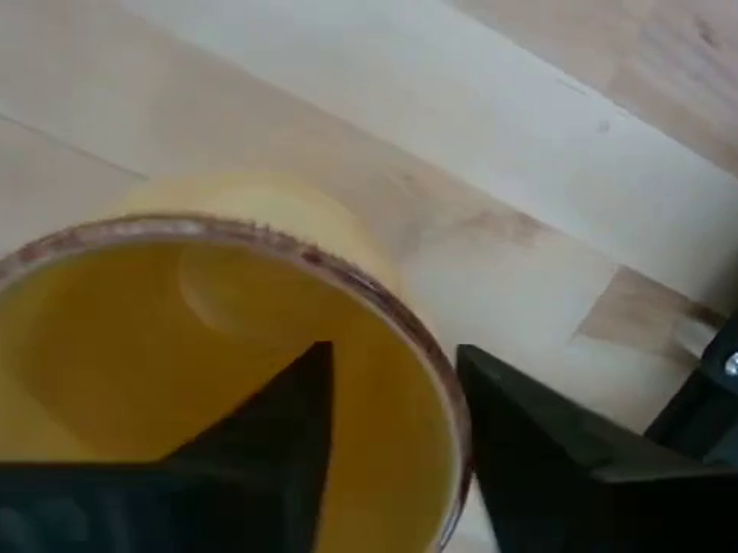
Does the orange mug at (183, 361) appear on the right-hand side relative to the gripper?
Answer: No.
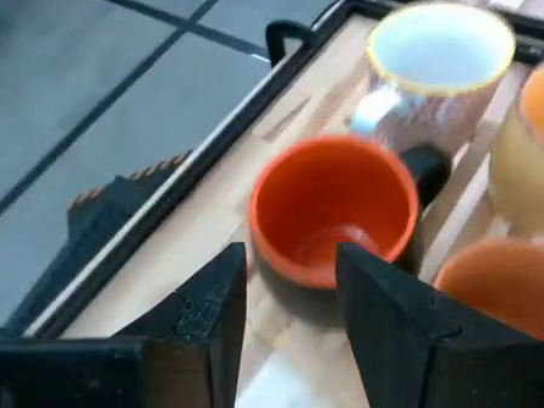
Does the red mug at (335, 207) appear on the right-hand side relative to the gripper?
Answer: Yes.
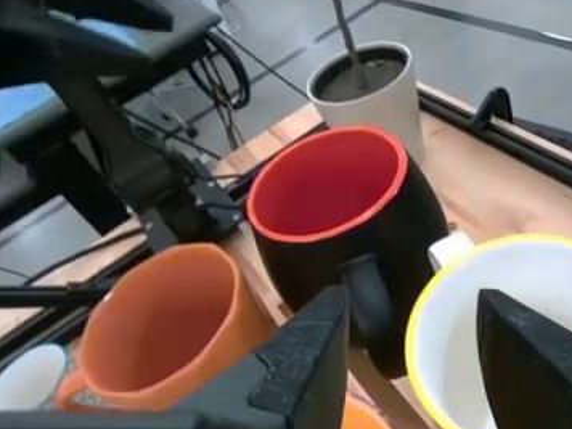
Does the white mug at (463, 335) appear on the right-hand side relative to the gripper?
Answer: Yes.
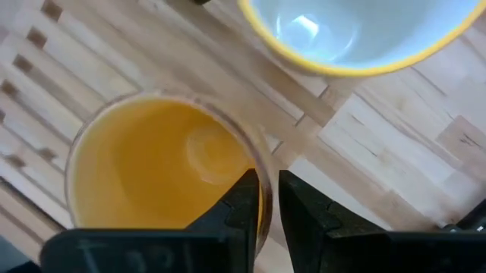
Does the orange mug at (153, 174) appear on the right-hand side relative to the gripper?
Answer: No.
